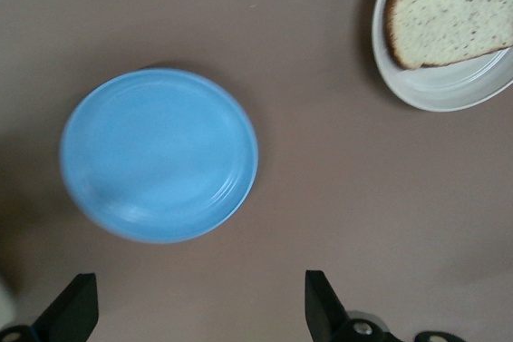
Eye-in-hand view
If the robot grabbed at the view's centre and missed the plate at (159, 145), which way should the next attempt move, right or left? Left
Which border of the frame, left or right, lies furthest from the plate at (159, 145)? Right
